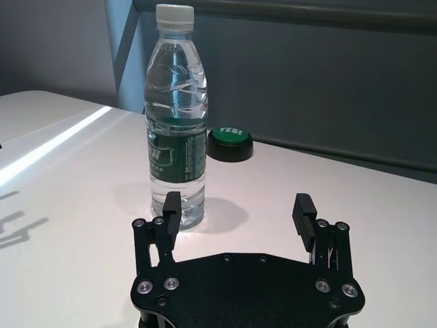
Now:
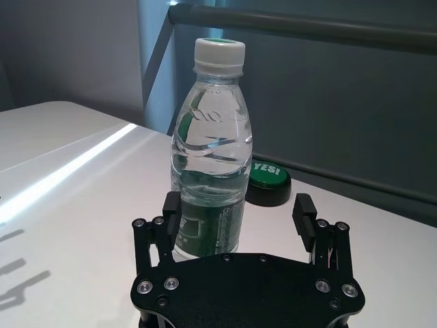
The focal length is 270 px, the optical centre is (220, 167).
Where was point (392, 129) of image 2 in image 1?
[346, 103]
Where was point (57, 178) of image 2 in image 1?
[41, 152]
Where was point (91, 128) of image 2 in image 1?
[68, 111]
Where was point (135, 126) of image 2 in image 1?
[110, 108]
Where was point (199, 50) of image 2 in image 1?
[159, 12]
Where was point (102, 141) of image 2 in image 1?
[80, 122]
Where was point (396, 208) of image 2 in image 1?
hidden
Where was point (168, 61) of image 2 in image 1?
[136, 47]
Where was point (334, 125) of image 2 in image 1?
[296, 102]
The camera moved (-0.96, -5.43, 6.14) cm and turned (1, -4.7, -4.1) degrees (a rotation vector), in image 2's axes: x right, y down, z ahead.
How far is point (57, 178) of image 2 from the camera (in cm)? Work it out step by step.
Match in image 1: (41, 152)
Lens distortion: small
With the camera's turn undone = (41, 152) rotated by (-1, 4.7, 4.1) degrees = (73, 146)
Shift in y = 146 - 178 = -32 px
Pixels from centre = 146 - 167 = -21 px
Depth = (focal length * move down - pixels from centre * move ahead) / shift = (270 * (-5.43) - (-21) * 6.14) / (-32) = (-1466.1 - (-128.94)) / (-32) = -1337.16 / (-32) = 41.8 cm
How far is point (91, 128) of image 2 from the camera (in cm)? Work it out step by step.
Match in image 1: (68, 111)
Lens distortion: small
With the camera's turn undone = (68, 111) rotated by (-1, 4.7, 4.1) degrees = (100, 109)
Shift in y = 109 - 128 = -19 px
Pixels from centre = 109 - 167 = -58 px
Depth = (focal length * move down - pixels from centre * move ahead) / shift = (270 * (-5.43) - (-58) * 6.14) / (-19) = (-1466.1 - (-356.12)) / (-19) = -1109.98 / (-19) = 58.4 cm
